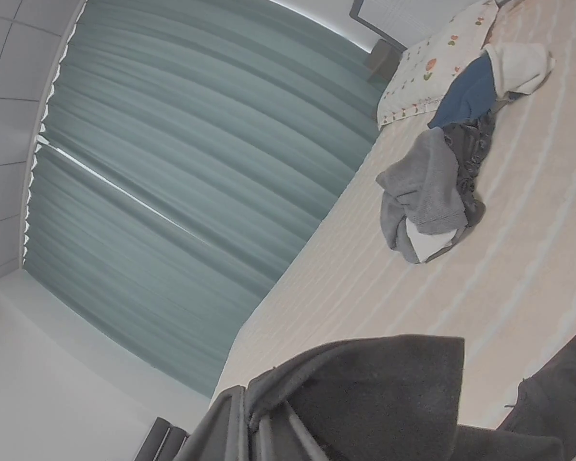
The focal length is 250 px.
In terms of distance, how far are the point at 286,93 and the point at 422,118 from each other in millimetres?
955

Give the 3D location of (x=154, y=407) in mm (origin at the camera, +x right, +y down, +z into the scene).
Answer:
(-1236, 1705, 1805)

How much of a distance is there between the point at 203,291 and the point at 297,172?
115.7cm

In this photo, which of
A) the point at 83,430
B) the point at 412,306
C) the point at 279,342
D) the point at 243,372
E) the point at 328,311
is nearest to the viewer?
the point at 412,306

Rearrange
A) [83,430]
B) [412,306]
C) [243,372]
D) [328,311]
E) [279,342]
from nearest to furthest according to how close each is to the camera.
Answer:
[412,306], [328,311], [279,342], [243,372], [83,430]

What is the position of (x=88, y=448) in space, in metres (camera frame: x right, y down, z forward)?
(-1.757, 1.988, 1.277)

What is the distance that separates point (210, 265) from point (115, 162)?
1.103m

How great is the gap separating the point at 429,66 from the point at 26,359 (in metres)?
3.665

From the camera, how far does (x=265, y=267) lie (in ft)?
5.927

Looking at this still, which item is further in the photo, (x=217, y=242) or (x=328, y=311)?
(x=217, y=242)

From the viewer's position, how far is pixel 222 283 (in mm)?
1852

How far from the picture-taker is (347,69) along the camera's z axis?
1.462m

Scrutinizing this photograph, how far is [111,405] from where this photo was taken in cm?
174.3

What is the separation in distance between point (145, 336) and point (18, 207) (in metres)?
1.920

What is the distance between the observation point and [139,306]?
1.946 m

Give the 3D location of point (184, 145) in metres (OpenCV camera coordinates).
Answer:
(-0.691, -0.600, 1.586)

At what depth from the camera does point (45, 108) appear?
146.1 centimetres

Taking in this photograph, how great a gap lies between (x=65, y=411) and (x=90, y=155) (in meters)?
2.426

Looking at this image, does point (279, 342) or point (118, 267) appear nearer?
point (279, 342)

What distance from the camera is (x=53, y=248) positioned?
1825mm

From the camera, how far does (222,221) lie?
172.5cm

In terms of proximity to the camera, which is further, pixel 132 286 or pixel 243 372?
pixel 132 286

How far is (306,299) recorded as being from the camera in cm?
87.5
